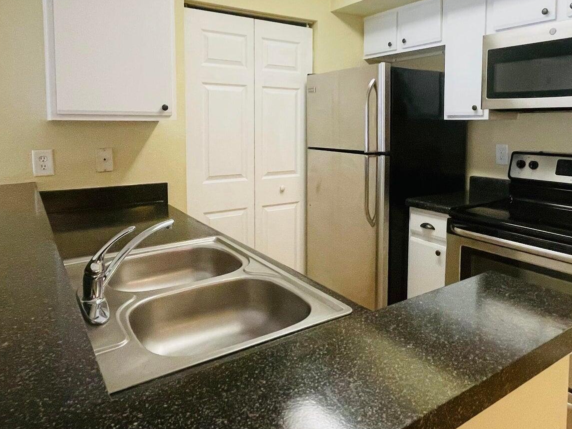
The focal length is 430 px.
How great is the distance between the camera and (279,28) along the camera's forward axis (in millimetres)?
2718

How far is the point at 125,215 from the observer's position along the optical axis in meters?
2.24

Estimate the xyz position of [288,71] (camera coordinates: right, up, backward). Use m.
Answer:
(0.02, 0.98, -2.80)

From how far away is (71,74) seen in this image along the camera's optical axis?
191 centimetres

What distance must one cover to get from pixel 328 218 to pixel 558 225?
134cm

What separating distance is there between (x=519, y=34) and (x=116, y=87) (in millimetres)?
1932

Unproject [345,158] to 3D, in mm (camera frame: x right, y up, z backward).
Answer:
(368, 354, -2546)

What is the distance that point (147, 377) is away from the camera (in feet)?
2.75

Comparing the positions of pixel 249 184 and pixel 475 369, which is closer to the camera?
pixel 475 369

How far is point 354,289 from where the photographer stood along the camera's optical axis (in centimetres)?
266

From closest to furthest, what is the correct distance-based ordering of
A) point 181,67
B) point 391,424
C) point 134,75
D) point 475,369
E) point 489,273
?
1. point 391,424
2. point 475,369
3. point 489,273
4. point 134,75
5. point 181,67

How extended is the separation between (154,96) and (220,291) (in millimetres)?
1150

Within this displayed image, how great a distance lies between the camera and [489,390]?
1.89 feet

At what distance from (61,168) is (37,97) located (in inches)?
14.1

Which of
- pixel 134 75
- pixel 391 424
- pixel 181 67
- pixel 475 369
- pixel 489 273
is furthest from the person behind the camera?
pixel 181 67

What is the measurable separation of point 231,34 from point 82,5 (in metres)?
0.92

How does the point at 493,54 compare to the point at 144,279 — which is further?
the point at 493,54

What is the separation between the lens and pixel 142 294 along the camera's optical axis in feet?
4.18

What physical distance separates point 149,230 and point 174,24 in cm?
144

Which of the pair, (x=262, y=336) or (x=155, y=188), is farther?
(x=155, y=188)

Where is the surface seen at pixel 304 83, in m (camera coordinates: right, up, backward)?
(0.13, 0.92, -2.86)

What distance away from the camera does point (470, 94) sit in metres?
2.22

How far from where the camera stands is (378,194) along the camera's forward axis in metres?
2.40
